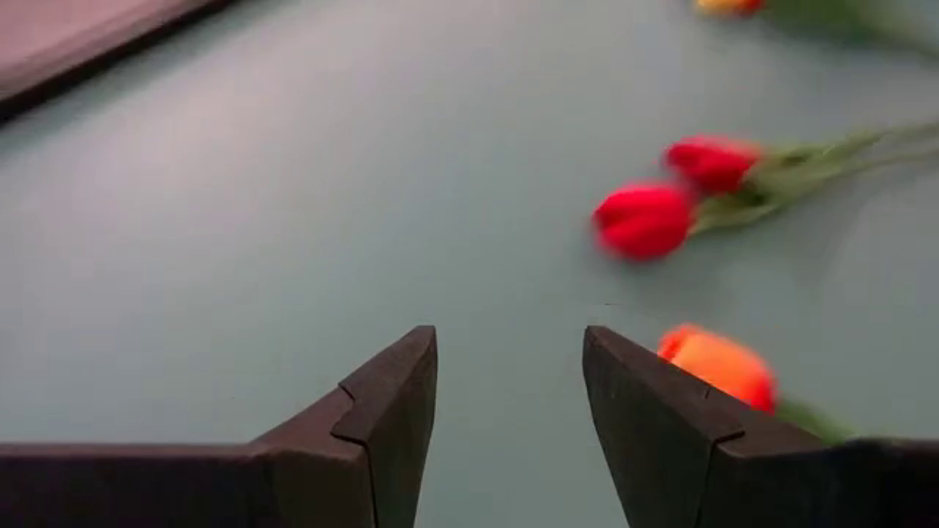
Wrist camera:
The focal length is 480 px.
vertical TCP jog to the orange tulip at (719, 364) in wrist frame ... down: 0.039 m
